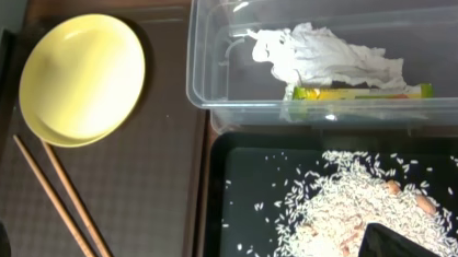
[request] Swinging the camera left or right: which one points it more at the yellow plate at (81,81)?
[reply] Left
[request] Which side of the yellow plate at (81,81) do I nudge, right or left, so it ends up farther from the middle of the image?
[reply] Right
